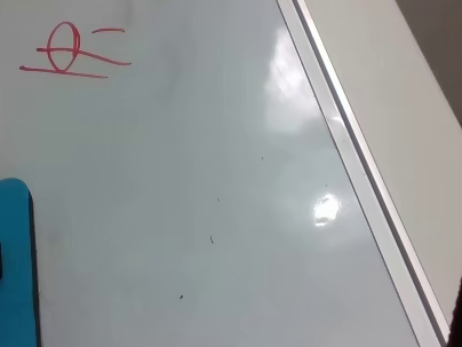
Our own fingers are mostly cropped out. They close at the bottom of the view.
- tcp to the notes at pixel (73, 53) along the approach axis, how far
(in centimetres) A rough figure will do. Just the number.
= 38
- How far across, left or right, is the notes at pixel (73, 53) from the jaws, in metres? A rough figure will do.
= 0.04 left
